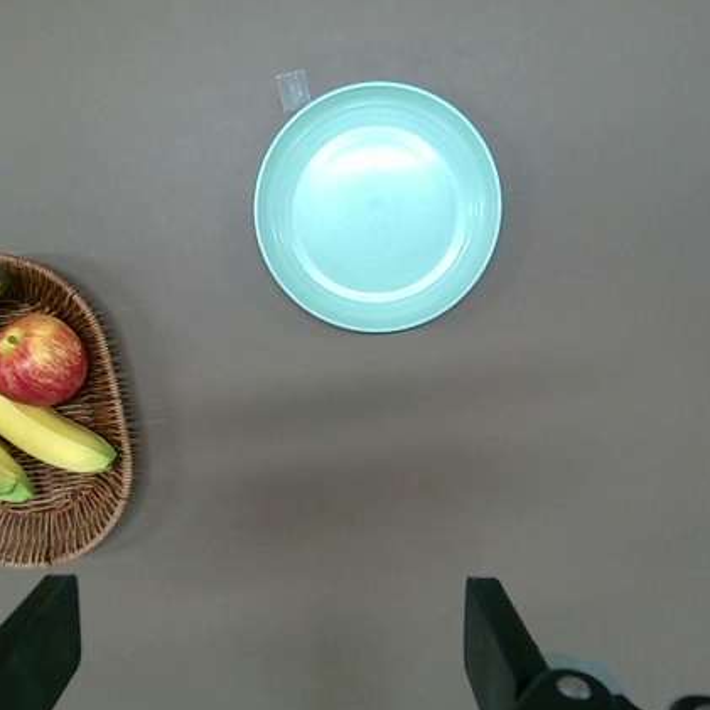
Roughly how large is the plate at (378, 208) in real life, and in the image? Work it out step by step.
True size ~ 19.8 cm
Edges: (321, 319), (433, 94)
Apparent size = sqrt((433 - 321)**2 + (319 - 94)**2) = 251 px
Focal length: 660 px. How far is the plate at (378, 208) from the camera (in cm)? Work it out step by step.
Distance from the camera = focal length * true size / apparent size = 660 * 19.8 / 251 = 52.1 cm
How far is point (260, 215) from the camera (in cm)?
52.6
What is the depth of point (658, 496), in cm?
57.6
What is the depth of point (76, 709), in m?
0.633
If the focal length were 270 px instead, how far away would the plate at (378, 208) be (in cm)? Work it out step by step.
Distance from the camera = focal length * true size / apparent size = 270 * 19.8 / 251 = 21.3 cm
